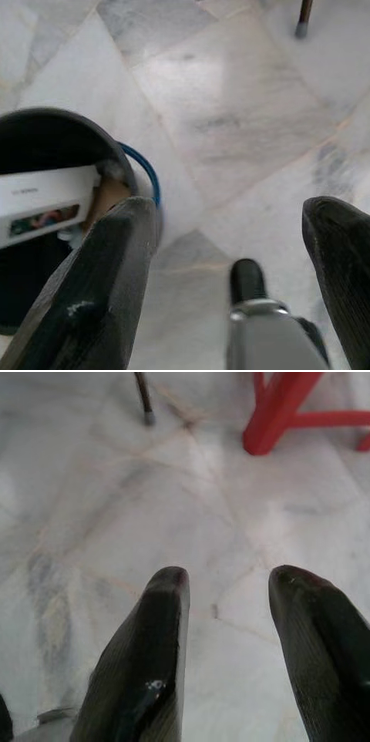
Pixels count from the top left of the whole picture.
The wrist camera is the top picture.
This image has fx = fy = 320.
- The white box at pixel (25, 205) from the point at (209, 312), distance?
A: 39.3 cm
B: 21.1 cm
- A
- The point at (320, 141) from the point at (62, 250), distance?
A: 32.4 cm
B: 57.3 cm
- B
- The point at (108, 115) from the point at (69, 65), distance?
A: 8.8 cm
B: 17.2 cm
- B
